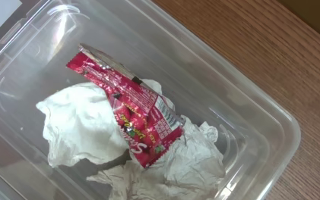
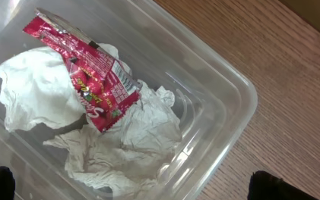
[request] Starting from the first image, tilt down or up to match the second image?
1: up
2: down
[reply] 2
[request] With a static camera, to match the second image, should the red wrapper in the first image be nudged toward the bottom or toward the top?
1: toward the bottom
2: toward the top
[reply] 2
